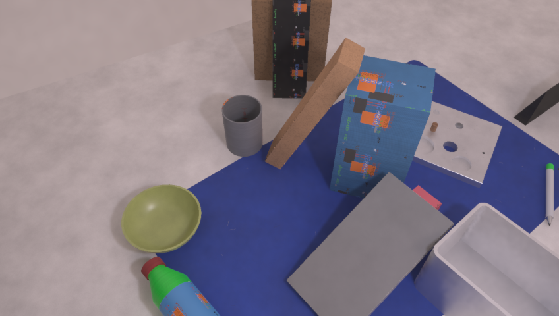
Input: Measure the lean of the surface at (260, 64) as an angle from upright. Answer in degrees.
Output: 0°
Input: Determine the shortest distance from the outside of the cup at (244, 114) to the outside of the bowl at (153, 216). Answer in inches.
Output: 4 inches
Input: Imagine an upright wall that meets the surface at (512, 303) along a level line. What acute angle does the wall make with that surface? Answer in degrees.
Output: 90°
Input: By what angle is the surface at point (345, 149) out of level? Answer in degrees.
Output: 90°
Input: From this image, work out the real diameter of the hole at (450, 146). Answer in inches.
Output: 1 inch
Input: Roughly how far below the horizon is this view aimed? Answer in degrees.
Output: 51°
